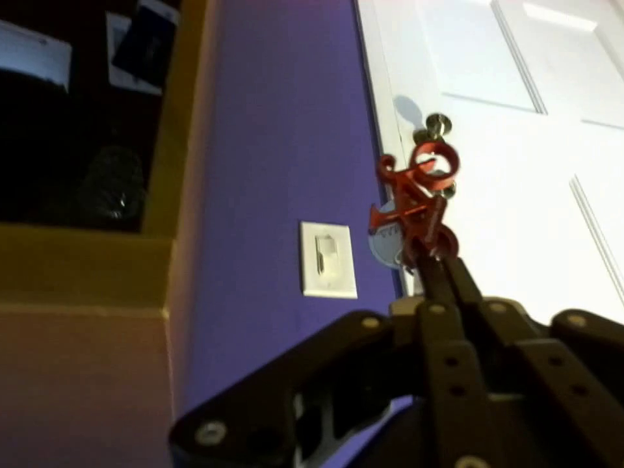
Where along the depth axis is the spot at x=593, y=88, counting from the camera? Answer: Around 46.6 in
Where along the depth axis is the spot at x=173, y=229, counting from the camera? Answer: Around 8.1 in
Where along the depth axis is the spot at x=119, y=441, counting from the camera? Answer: Around 12.5 in
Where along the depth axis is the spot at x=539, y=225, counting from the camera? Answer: Around 34.0 in
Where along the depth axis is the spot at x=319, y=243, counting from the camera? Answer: Around 28.2 in
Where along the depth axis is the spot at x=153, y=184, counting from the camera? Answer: Around 8.6 in
